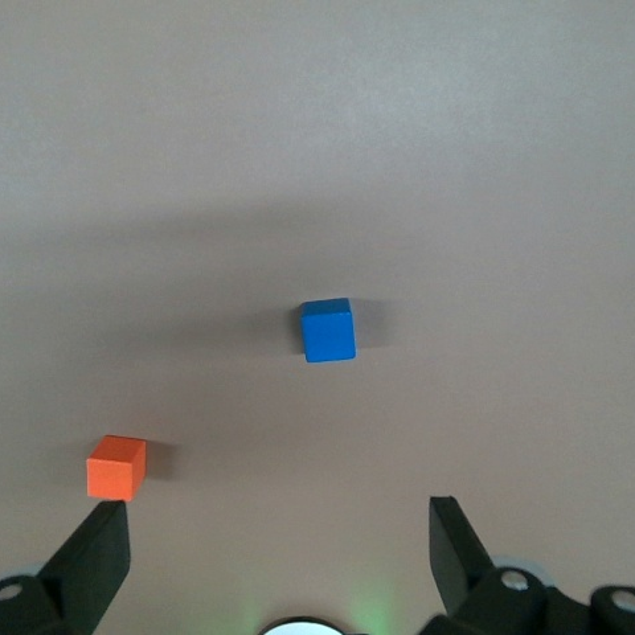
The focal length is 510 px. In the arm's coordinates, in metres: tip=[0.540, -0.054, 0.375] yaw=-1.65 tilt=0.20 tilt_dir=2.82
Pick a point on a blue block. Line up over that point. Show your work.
Blue block: at (327, 330)
Going straight down, the gripper lands at: (316, 265)
Gap right in the image ~ 0.012 m
Gap up in the image ~ -0.053 m
Image right, in the arm's axes = (cos(yaw), sin(yaw)) = (cos(-1.65), sin(-1.65)) = (-0.079, -0.997)
Image up, in the arm's axes = (-sin(yaw), cos(yaw)) = (0.997, -0.079)
Move = gap right * image right + gap up * image up = 0.012 * (-0.079, -0.997) + (-0.053) * (0.997, -0.079) = (-0.054, -0.008) m
New position = tip + move = (0.540, -0.054) + (-0.054, -0.008) = (0.486, -0.062) m
Distance to move = sqrt((-0.054)**2 + (-0.008)**2) = 0.055 m
Already lined up (within 0.02 m)? 0.055 >= 0.02, so no
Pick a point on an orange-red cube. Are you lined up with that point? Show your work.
Orange-red cube: at (117, 466)
Going straight down, the gripper lands at: (316, 265)
Gap right in the image ~ -0.215 m
Gap up in the image ~ -0.209 m
Image right, in the arm's axes = (cos(yaw), sin(yaw)) = (cos(-1.65), sin(-1.65)) = (-0.079, -0.997)
Image up, in the arm's axes = (-sin(yaw), cos(yaw)) = (0.997, -0.079)
Move = gap right * image right + gap up * image up = -0.215 * (-0.079, -0.997) + (-0.209) * (0.997, -0.079) = (-0.191, 0.231) m
New position = tip + move = (0.540, -0.054) + (-0.191, 0.231) = (0.349, 0.177) m
Distance to move = sqrt((-0.191)**2 + 0.231**2) = 0.300 m
Lined up (within 0.02 m)? 0.300 >= 0.02, so no
